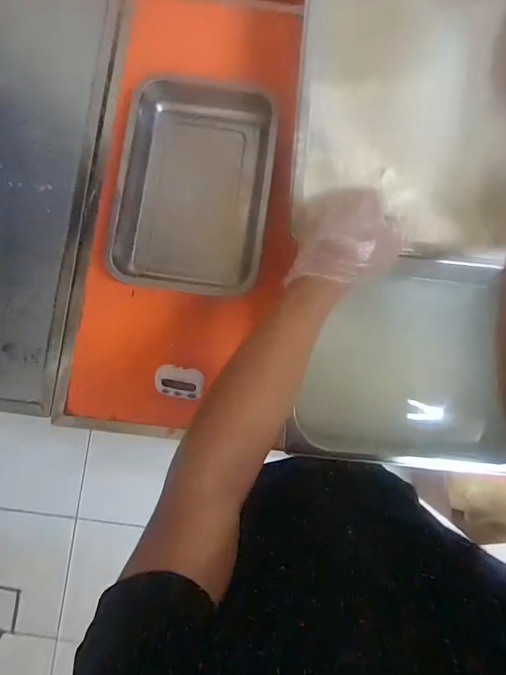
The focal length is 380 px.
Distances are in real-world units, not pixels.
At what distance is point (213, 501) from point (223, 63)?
630mm

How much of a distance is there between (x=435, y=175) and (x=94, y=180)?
19.84 inches

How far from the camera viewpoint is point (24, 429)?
158.1 centimetres

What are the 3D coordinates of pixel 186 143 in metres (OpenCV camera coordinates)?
(-0.094, -0.272, 0.526)

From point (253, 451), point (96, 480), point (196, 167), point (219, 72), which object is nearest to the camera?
point (253, 451)

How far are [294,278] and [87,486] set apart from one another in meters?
1.34

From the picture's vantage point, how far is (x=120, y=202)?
535mm

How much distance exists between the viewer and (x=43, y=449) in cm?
169.2

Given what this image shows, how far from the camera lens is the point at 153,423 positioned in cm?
57.5

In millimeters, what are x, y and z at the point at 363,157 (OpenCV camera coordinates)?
(165, -272, 570)

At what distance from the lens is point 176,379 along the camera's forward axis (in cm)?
51.8

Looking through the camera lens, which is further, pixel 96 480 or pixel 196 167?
pixel 96 480

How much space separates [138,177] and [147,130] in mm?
74

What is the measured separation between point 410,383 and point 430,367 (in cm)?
3.7

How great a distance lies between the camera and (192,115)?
0.57m

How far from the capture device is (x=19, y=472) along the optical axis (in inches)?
64.80

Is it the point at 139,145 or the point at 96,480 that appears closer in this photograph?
the point at 139,145

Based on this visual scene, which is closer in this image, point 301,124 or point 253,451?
point 253,451

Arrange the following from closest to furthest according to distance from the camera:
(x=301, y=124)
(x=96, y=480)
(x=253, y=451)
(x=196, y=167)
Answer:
(x=253, y=451), (x=301, y=124), (x=196, y=167), (x=96, y=480)

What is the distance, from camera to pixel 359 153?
56.9 centimetres

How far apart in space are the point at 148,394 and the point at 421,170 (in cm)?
51.8

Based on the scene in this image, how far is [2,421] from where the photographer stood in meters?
1.47

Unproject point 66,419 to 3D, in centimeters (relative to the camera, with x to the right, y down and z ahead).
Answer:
(-27.0, 11.8, 55.7)
